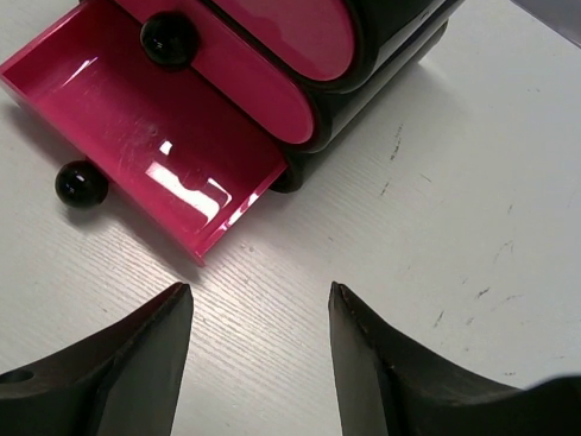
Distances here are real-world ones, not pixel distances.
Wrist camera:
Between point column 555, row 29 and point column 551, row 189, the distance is 19.8 centimeters.
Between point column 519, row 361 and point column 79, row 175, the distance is 32.8 centimeters.
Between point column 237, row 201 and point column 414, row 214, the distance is 13.8 centimeters.
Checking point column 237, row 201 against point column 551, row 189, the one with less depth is point column 237, row 201.
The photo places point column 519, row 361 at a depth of 33.6 centimeters.
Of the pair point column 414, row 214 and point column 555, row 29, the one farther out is point column 555, row 29.
